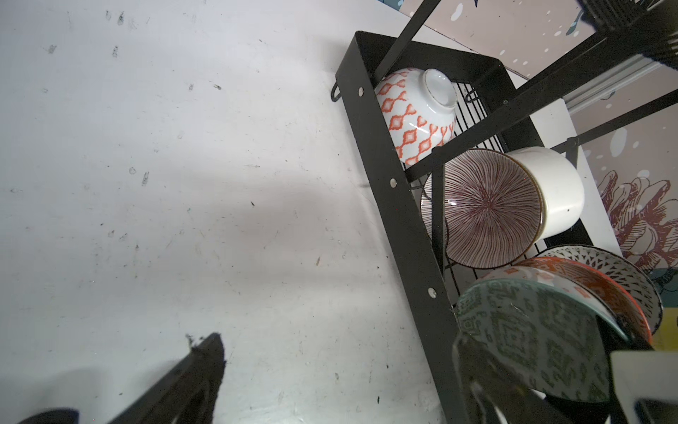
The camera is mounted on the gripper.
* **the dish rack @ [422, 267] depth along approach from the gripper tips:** 10 cm
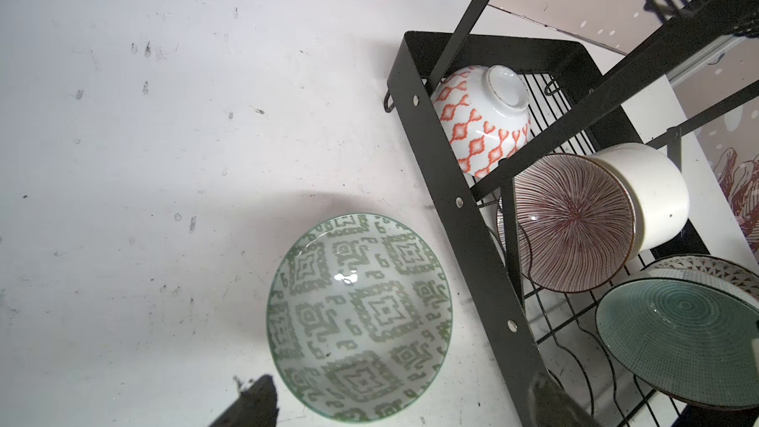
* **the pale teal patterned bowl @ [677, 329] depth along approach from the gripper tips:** 12 cm
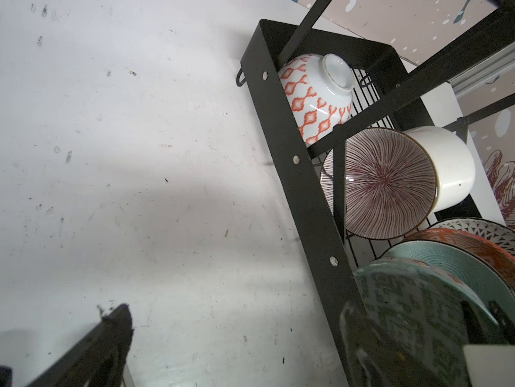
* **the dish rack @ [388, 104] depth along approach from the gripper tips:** 8 cm
